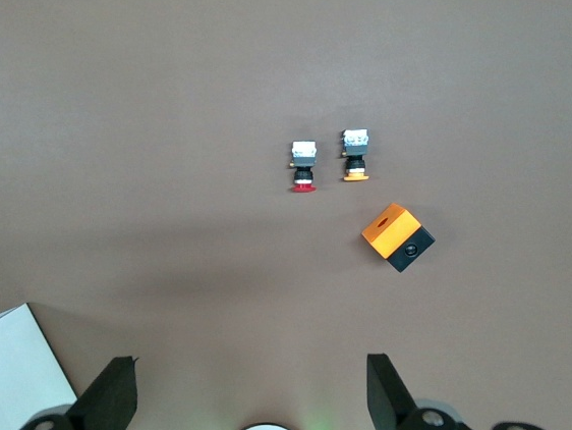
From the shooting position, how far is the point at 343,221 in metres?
0.646

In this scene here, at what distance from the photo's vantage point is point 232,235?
650 mm

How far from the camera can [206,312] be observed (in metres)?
0.674

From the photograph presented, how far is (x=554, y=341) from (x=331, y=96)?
22.32 inches

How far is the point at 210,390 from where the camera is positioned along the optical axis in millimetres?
701

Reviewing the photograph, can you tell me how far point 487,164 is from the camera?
2.061 feet

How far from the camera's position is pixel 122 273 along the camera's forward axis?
662 mm

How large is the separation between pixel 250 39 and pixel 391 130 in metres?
0.257

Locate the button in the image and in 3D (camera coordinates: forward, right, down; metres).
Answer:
[303, 166], at (0.612, 0.027, -0.075)

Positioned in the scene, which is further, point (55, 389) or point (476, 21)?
point (55, 389)

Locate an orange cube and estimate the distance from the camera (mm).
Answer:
(398, 237), 573 mm

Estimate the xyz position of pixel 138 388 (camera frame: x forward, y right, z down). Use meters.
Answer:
(0.699, -0.266, 0.314)

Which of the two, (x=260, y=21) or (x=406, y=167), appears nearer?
(x=260, y=21)

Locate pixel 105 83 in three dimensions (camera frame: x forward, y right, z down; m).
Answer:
(0.607, -0.282, -0.206)

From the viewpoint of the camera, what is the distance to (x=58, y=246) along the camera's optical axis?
0.654 metres

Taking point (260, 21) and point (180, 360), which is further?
point (180, 360)

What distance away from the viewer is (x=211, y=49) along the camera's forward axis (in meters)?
0.599

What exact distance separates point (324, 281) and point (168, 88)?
0.400 m
